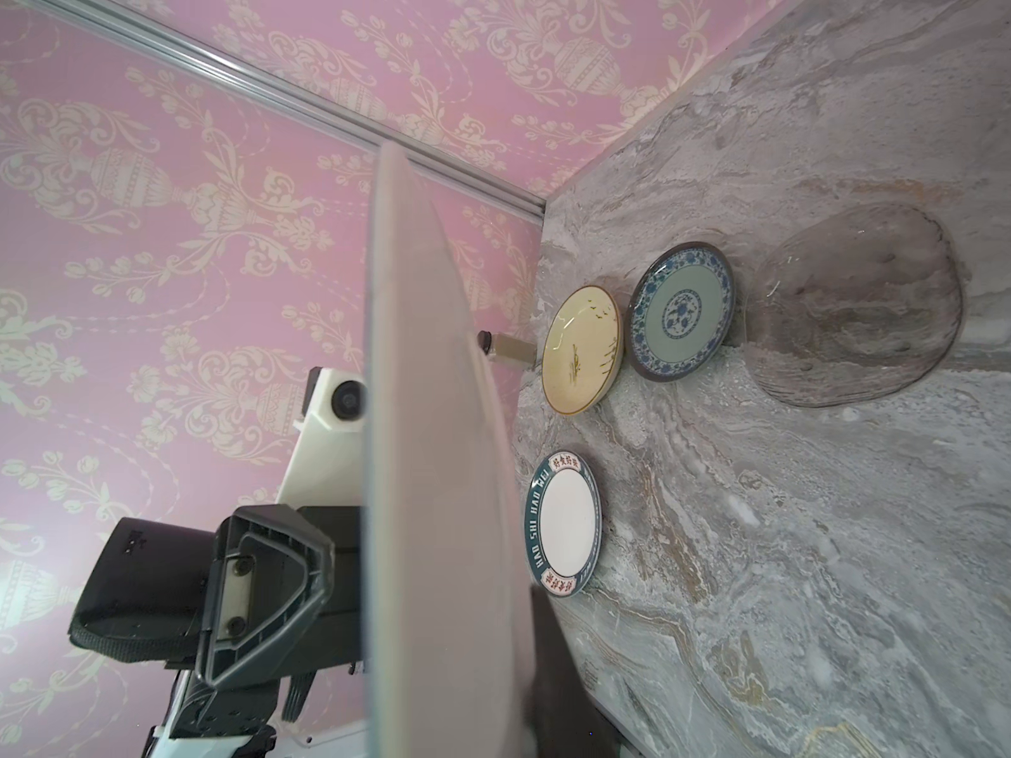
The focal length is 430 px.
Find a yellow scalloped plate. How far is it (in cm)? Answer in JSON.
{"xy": [580, 363], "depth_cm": 63.8}
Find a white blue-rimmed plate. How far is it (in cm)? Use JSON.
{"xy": [682, 305], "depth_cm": 48.7}
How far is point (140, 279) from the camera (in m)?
0.636
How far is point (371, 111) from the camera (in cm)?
75.4
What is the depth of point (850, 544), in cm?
30.6
